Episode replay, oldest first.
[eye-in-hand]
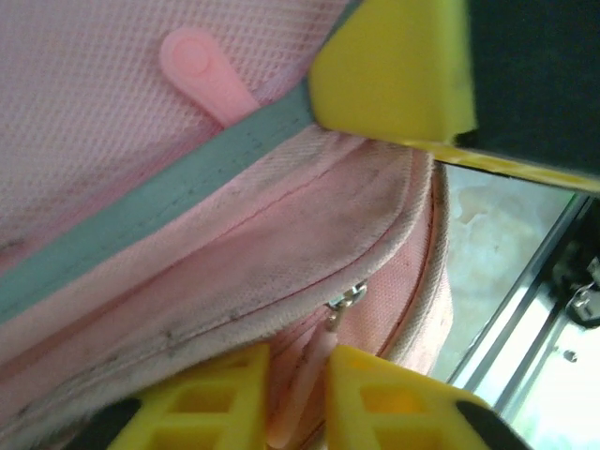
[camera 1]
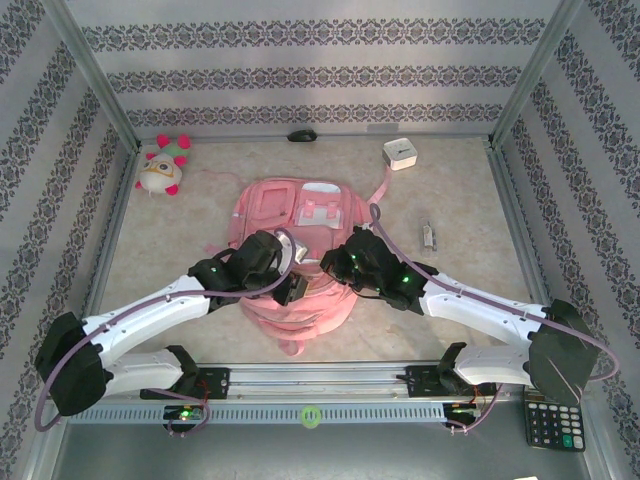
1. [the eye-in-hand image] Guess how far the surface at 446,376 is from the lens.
26 cm.
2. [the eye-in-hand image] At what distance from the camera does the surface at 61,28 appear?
7 cm.
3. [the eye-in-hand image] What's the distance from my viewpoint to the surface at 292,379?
9 cm.
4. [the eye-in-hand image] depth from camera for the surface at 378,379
7 cm.
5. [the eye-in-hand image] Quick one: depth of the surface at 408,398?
7 cm.
